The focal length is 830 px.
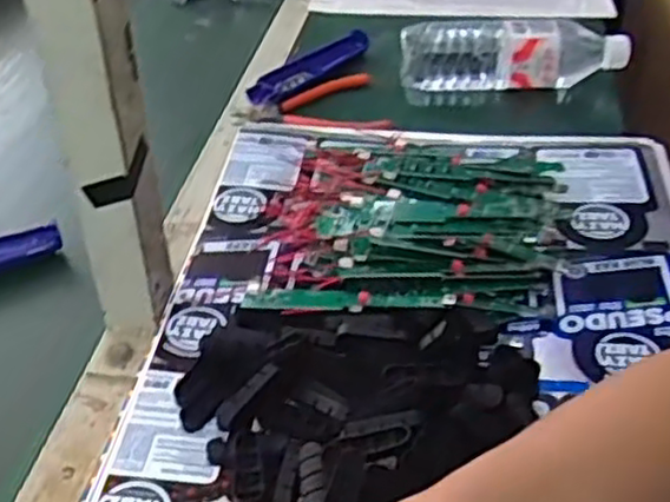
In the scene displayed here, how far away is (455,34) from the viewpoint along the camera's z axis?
80.5 cm

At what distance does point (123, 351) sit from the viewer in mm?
559

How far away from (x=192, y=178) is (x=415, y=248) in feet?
0.772

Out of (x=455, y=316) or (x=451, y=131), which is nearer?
(x=455, y=316)

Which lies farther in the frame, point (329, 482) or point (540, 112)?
point (540, 112)

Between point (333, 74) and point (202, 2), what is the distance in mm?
294

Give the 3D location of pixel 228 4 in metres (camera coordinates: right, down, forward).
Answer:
(-0.134, -0.309, 1.032)

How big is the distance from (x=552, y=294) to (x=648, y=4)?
41.21 inches

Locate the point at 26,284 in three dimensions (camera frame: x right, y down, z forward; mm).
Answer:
(-242, 26, 648)

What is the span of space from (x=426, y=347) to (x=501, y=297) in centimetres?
9.0

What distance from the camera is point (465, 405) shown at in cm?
47.7

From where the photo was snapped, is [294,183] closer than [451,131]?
Yes

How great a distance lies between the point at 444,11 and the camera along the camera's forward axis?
100.3 centimetres

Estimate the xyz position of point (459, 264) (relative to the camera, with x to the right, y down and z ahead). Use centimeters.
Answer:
(8.6, 0.9, 57.5)

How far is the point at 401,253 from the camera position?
56.9cm

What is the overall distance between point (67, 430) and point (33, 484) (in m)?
0.044

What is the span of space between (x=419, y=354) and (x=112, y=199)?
8.29 inches

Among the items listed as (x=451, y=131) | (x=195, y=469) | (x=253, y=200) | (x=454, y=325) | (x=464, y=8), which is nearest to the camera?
(x=195, y=469)

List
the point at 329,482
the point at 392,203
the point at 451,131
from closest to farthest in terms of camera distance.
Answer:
the point at 329,482
the point at 392,203
the point at 451,131

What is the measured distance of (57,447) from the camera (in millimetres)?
505

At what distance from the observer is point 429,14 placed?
99.2cm

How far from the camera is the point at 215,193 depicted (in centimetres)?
69.1

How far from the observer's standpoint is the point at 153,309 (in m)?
0.565
